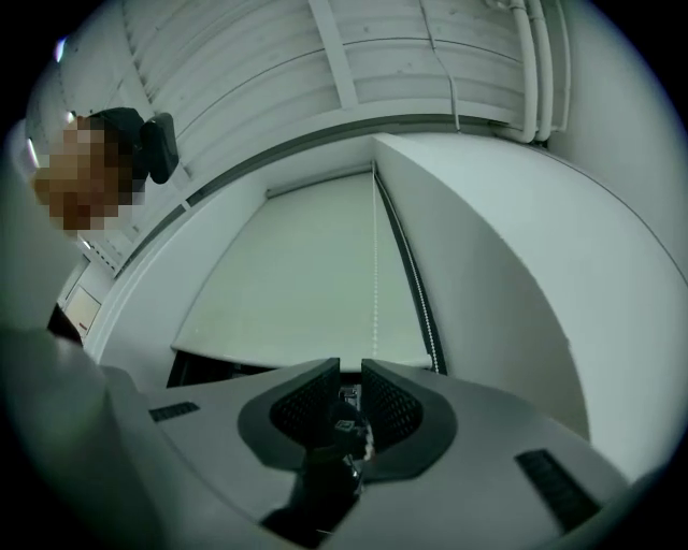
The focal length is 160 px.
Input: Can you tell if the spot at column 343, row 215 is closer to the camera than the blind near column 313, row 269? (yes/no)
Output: no
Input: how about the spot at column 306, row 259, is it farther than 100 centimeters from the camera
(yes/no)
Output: no
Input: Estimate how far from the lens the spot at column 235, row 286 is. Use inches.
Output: ~20 inches
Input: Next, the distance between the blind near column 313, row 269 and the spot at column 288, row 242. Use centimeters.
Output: ~21 centimeters
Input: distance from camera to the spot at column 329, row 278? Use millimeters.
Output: ~429 millimeters
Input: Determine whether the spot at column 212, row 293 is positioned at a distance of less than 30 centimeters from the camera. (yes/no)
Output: no
